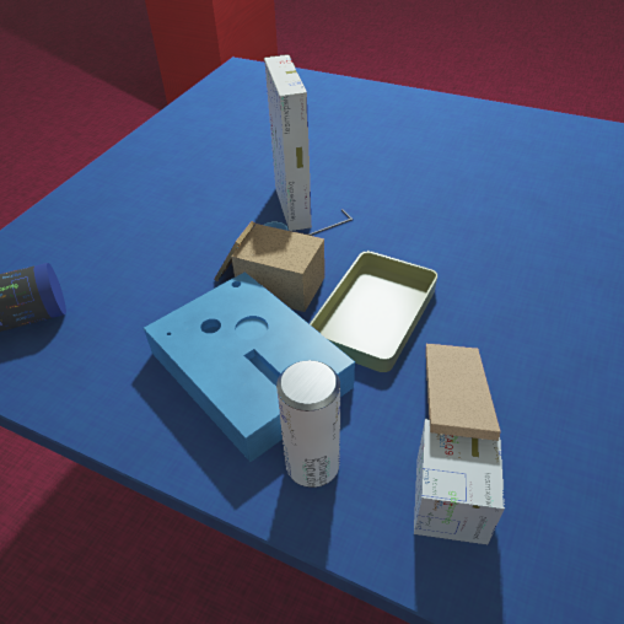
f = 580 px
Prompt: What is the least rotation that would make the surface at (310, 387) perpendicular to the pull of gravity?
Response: 0°.

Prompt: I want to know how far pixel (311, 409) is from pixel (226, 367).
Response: 0.173 m.

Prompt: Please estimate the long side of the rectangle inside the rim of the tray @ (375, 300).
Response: 0.160 m.

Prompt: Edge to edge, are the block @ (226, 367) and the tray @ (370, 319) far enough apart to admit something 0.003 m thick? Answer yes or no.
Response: Yes.

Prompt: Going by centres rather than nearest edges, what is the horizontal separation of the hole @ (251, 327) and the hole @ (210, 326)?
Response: 0.047 m.

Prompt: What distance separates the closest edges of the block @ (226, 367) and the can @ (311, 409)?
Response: 0.017 m.

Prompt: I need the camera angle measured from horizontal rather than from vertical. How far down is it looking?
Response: 45°.

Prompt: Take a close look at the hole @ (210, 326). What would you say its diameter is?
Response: 0.023 m.

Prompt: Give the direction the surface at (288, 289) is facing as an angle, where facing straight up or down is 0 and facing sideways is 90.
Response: 90°.

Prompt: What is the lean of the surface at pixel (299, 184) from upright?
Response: 0°.

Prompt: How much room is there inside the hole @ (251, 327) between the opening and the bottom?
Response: 0.005 m.

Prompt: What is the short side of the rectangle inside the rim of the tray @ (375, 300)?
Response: 0.101 m.

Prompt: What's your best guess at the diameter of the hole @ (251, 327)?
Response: 0.038 m.

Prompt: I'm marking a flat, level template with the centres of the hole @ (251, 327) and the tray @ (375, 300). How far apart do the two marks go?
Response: 0.156 m.

